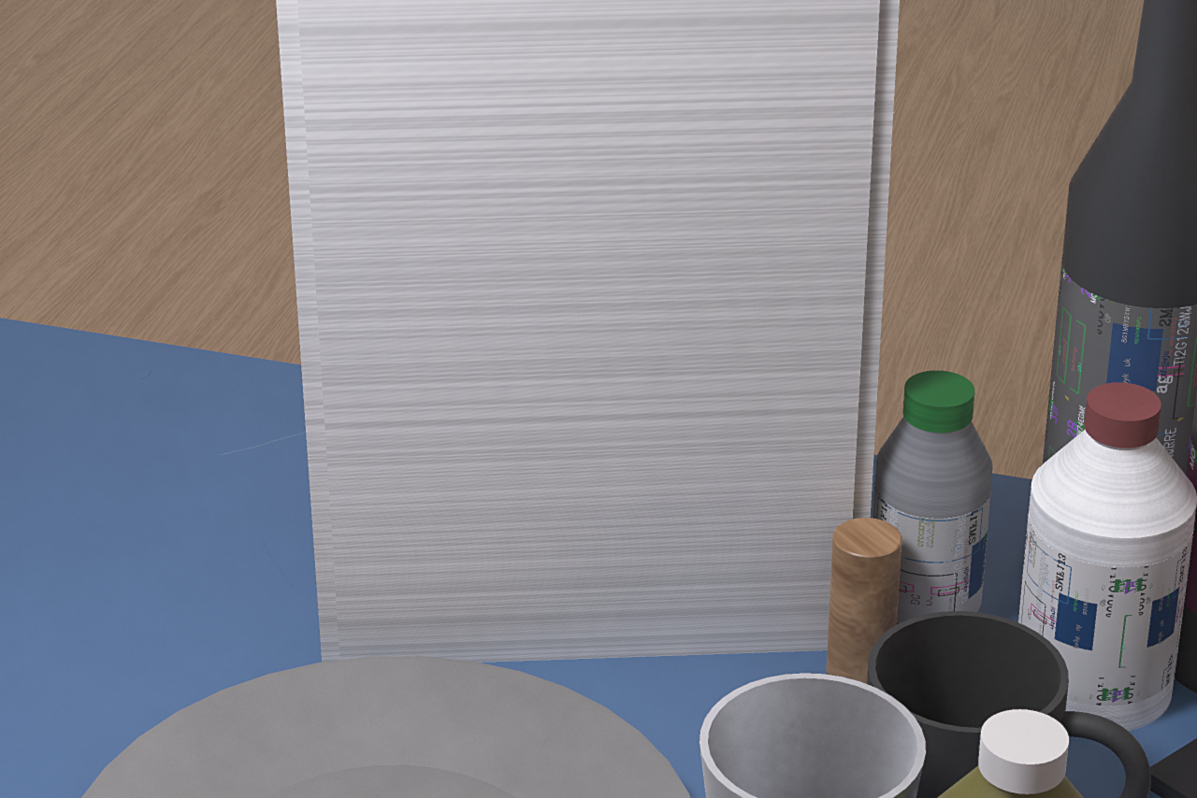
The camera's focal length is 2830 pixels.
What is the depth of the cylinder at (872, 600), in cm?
122.5
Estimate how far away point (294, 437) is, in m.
1.408
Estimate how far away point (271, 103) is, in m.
3.117
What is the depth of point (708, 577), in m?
1.233
